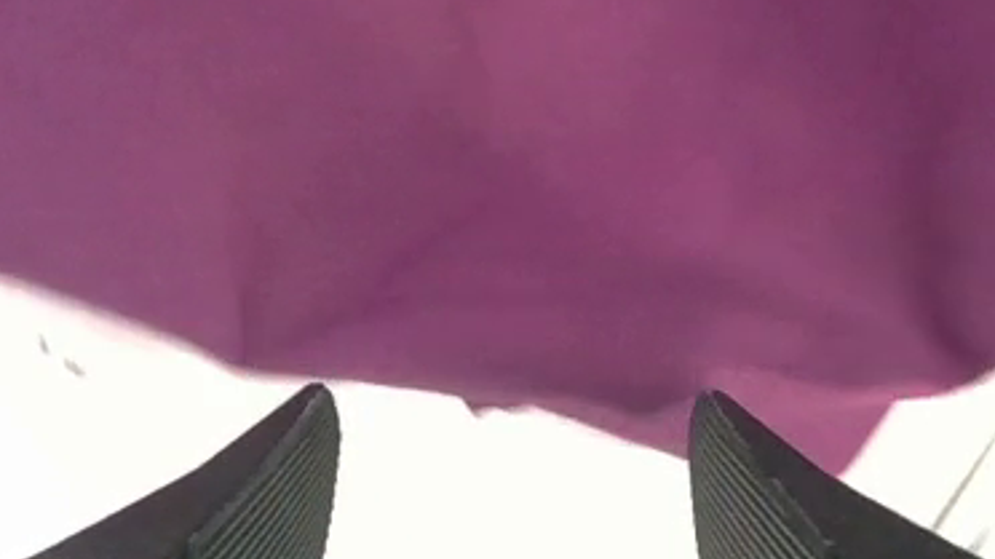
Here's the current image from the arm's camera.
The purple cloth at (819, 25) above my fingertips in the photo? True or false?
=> True
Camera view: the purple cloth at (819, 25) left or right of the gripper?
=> Right!
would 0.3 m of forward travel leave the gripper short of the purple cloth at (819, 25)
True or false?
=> false
